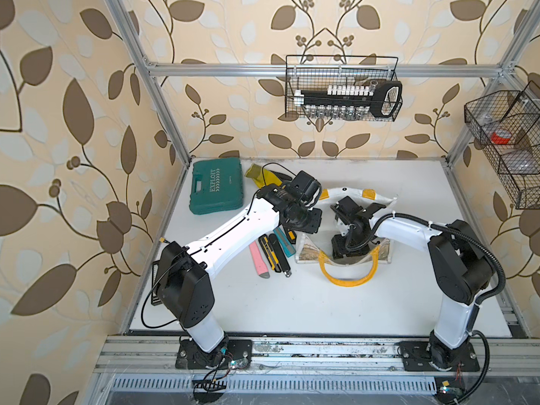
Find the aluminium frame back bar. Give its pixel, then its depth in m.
(274, 70), 0.935 m
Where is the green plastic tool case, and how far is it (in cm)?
(216, 184), 108.1 cm
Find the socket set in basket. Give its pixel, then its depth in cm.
(380, 99), 84.5 cm
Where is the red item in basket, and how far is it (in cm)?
(499, 137), 82.1 cm
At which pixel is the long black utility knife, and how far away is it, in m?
(285, 267), 0.906 m
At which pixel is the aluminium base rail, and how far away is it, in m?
(122, 355), 0.766 m
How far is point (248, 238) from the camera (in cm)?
51.6
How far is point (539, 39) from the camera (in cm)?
81.2
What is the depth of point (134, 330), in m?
0.815
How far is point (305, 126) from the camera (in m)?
1.134
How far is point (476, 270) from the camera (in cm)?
50.5
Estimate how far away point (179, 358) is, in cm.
74.1
